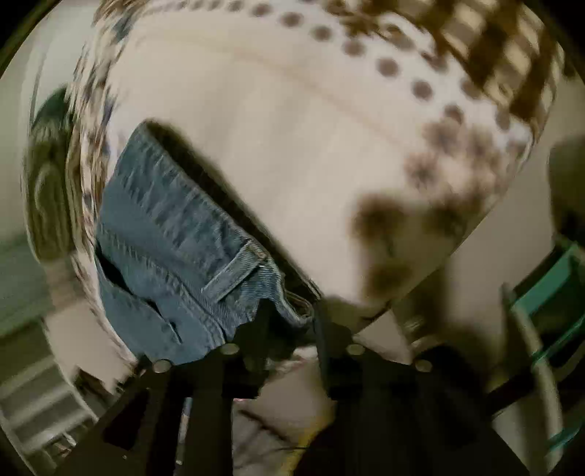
> What is the direct line distance between the point at x=254, y=275 and the point at x=378, y=95 (cm)? Answer in JSON.
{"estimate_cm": 11.3}
> What is the direct line distance between the point at x=178, y=73 and the point at x=347, y=72 (cm)? Answer in JSON.
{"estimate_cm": 12.0}
> What is the direct line distance between the point at x=228, y=319 and the point at x=436, y=220 (cm)? Answer in JSON.
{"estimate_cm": 13.8}
> Estimate the distance from the camera to the point at x=347, y=72. Use cm. Answer in JSON.
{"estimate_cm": 8.2}
> Guess how far the point at x=178, y=73 is from the lens. Use cm. Answer in JSON.
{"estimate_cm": 11.0}
> Which is closer to the camera if you compare the point at x=254, y=275 and the point at x=436, y=220? Answer in JSON.
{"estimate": "point at x=436, y=220"}
